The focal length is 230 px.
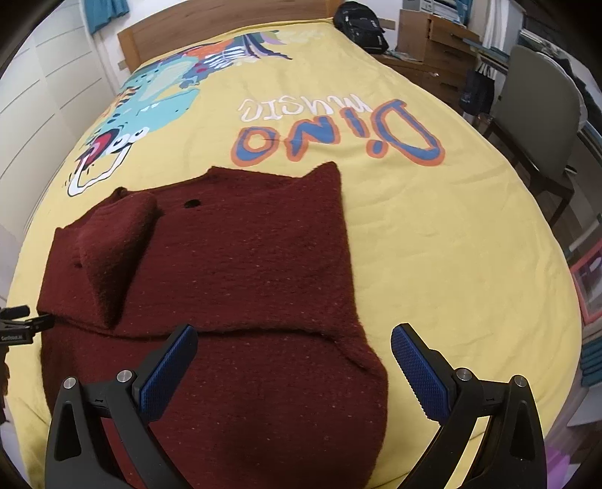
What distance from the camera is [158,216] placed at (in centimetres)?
25.7

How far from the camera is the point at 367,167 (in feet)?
0.921

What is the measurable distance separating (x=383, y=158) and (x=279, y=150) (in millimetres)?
149

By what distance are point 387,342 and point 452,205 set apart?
199 mm

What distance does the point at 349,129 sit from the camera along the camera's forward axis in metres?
0.331

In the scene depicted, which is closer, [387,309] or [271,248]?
[387,309]

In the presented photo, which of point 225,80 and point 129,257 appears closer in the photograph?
point 129,257

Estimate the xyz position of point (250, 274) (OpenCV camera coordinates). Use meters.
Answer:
(-0.043, 0.016, 0.214)

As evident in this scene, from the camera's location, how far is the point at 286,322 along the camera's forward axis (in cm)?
19.0

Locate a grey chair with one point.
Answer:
(538, 112)

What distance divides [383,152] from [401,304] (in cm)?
21.5

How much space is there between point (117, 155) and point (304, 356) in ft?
1.905

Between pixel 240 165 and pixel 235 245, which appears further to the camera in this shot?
pixel 240 165

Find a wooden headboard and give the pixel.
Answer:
(225, 22)

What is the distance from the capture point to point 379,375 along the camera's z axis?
0.544 feet

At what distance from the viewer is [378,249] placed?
0.746 ft

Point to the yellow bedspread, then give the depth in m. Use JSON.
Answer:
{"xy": [432, 233], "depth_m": 0.231}

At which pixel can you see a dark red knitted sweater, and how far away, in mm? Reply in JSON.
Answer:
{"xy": [240, 271], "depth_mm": 217}

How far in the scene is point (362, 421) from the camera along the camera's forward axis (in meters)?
0.148

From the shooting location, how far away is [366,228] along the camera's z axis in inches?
9.46

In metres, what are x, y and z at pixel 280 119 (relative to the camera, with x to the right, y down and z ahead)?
(-0.029, -0.245, 0.362)
